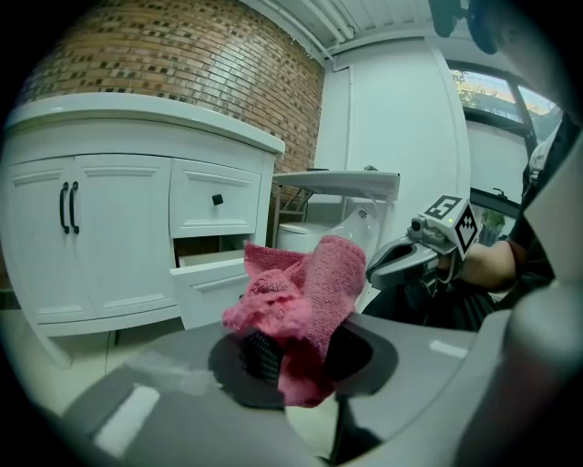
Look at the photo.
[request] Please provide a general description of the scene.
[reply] A crumpled cloth is held in front of the camera, with a cabinet that has doors and drawers standing on the left. One of the drawers is partly open. On the right, a person is holding a device bearing square black-and-white markers, with windows visible behind.
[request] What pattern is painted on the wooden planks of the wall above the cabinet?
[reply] That wall is brick, not wooden planks.
[request] Compute the depth of the surface at (185, 261) in camera coordinates.
[reply] about 35.7cm
[request] What is the direct line distance between the surface at (217, 273) and the cloth seen at (304, 293)?
[reply] about 22.5cm
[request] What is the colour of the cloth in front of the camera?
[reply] The cloth is pink.
